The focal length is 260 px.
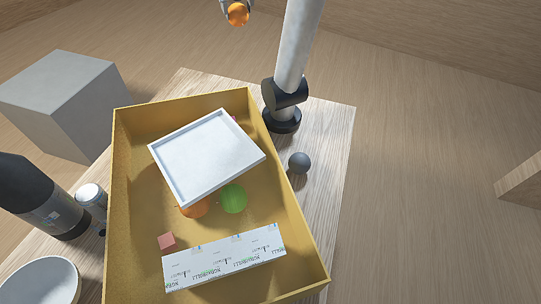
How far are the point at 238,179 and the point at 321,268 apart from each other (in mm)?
342

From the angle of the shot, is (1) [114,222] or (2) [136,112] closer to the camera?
(1) [114,222]

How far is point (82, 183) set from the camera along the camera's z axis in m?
0.727

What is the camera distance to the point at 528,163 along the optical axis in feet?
4.458

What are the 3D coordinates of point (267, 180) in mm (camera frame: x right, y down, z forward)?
(-8, 82, 752)

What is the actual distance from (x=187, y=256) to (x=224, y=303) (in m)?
0.193

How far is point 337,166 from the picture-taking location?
79.5 cm

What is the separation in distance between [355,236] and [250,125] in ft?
2.848

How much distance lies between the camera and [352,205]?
1.453m

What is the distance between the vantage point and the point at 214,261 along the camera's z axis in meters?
0.441

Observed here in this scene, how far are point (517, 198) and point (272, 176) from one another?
157.3 cm

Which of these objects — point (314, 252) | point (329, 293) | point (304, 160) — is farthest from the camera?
point (329, 293)

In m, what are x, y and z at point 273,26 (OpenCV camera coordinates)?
(0.034, -1.296, 2.677)

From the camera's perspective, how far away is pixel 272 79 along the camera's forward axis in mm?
758

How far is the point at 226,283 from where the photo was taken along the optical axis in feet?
1.908

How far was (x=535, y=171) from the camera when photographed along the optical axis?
130.3 centimetres

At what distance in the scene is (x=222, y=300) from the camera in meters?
0.560

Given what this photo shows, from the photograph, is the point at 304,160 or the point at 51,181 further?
the point at 304,160

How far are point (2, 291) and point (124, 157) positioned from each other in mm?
359

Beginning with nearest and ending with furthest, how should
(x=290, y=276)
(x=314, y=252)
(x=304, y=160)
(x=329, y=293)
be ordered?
(x=314, y=252)
(x=290, y=276)
(x=304, y=160)
(x=329, y=293)

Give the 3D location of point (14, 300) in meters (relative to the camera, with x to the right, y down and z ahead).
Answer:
(-0.520, 0.301, 0.526)

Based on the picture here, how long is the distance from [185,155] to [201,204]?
0.147m
